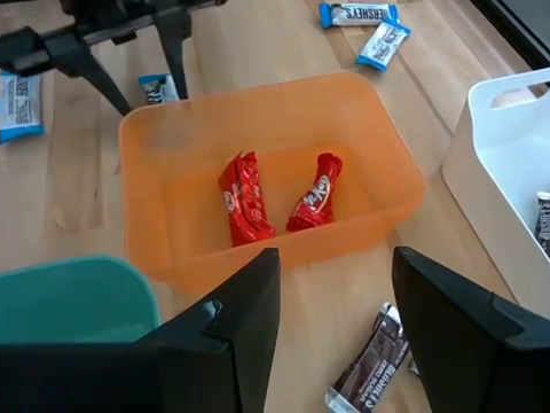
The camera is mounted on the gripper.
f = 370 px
Operator: Tell me how wide the orange tray at [296, 119] is.
(A) 12 inches
(B) 7 inches
Robot: B
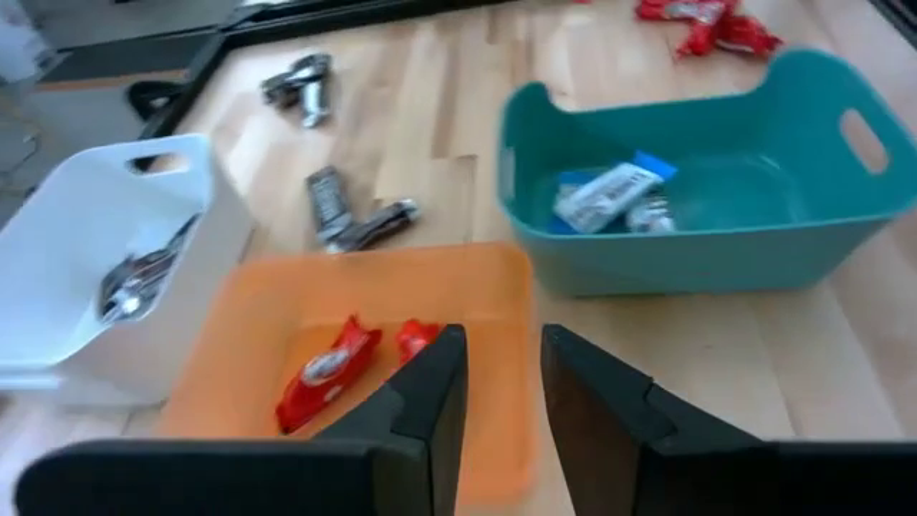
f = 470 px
Operator: Tell me how wide the red candy at [335, 367] is. Give it in inches. Roughly is fine.
Robot: 1 inch
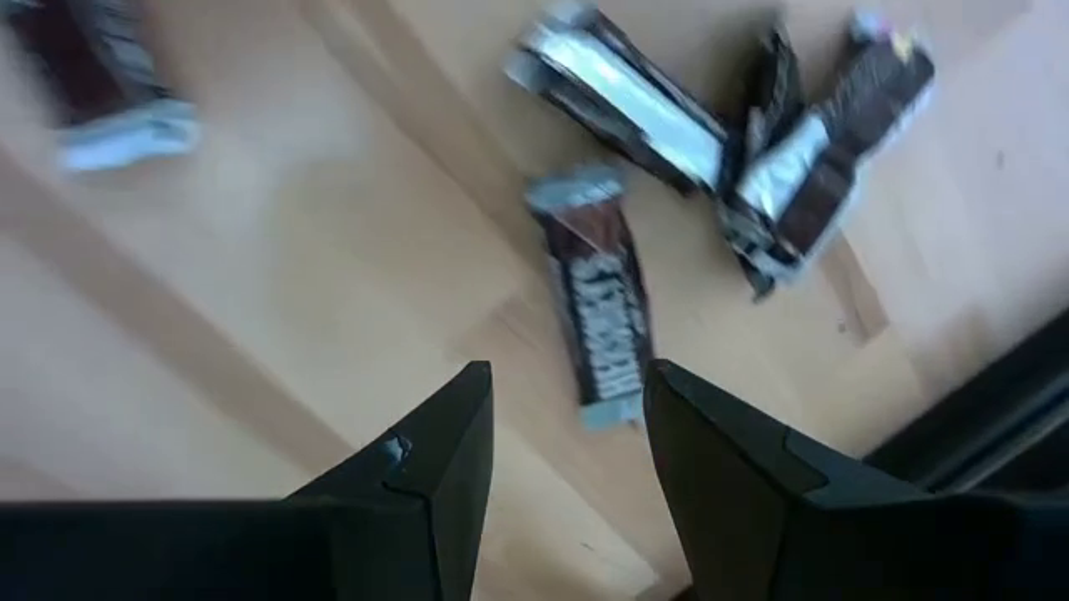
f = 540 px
Operator: Tell me how wide the dark brown candy bar at [573, 201] is. Give it in inches. Roughly is fine.
Robot: 1 inch
